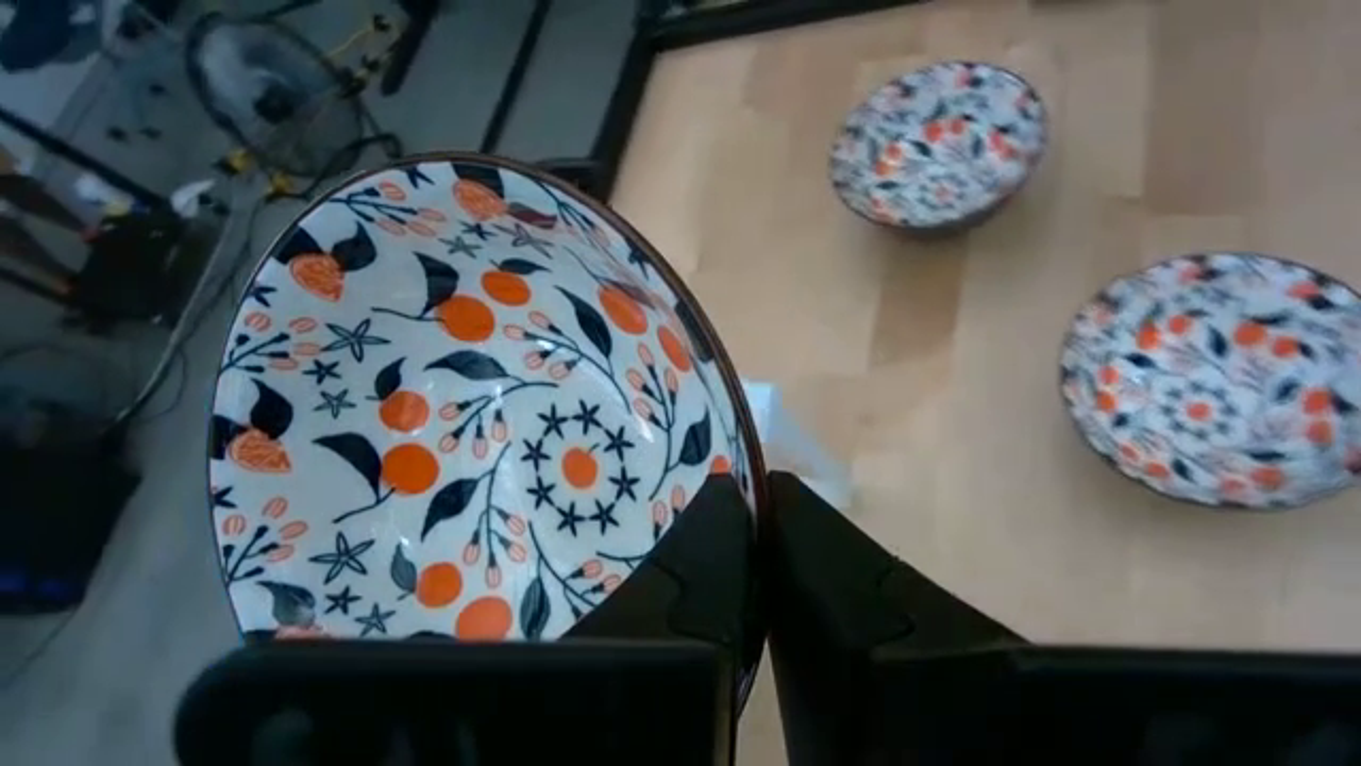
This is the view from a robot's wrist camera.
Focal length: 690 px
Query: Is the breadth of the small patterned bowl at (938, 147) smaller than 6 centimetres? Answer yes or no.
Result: No
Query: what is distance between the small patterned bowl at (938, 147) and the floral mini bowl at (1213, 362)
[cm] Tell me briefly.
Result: About 20.8 centimetres, straight-line.
